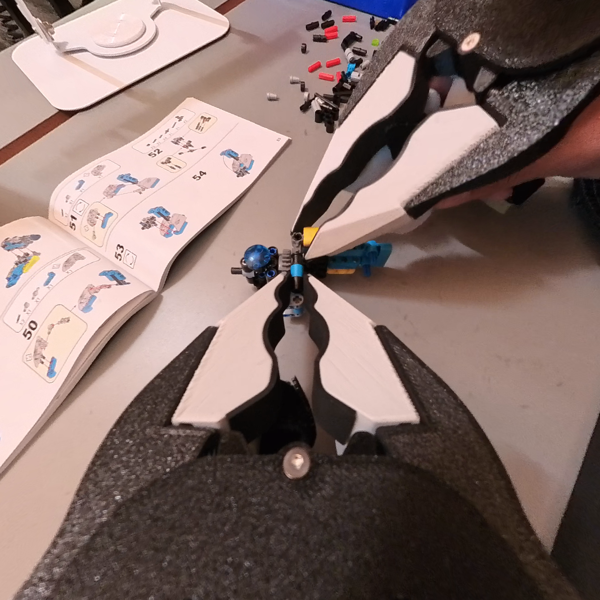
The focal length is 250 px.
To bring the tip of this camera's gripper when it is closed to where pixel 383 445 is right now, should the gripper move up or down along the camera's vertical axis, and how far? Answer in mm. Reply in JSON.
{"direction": "down", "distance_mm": 49}

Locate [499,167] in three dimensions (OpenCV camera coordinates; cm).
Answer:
(7.3, -4.8, 9.2)

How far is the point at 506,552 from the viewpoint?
0.04m

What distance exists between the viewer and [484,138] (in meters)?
0.09

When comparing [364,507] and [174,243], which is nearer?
[364,507]

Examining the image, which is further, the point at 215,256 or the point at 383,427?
the point at 215,256

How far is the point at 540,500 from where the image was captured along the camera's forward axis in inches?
5.35

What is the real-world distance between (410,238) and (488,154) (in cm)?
10.5

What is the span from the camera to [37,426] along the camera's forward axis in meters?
0.15

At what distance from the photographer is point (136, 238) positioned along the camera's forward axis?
0.19m

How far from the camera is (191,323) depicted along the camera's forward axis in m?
0.18

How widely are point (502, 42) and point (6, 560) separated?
1.078ft

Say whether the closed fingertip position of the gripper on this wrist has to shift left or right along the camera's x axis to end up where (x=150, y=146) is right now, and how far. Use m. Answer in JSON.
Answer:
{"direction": "left", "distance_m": 0.140}

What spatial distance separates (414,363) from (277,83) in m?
0.32

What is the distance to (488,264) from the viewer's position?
7.33 inches

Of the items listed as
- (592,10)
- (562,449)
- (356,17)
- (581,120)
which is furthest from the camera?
(356,17)

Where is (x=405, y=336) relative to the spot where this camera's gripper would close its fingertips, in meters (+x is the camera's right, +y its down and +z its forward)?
(0.071, 0.039, 0.017)

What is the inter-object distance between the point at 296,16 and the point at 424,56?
12.58 inches

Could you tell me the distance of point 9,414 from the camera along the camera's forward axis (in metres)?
0.15

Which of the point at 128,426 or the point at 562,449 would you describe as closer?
the point at 128,426

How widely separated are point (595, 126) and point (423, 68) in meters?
0.07

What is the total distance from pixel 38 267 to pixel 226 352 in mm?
187

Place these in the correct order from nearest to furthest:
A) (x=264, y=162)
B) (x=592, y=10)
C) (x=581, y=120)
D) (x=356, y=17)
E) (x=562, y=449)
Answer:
(x=592, y=10)
(x=581, y=120)
(x=562, y=449)
(x=264, y=162)
(x=356, y=17)

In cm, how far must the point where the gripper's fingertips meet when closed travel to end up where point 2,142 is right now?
34.4

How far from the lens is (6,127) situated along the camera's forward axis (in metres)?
0.26

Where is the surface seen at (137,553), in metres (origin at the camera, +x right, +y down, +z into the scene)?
(-0.026, 0.041, 0.040)

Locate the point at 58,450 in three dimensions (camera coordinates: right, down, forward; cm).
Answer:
(-14.7, 9.1, 15.3)
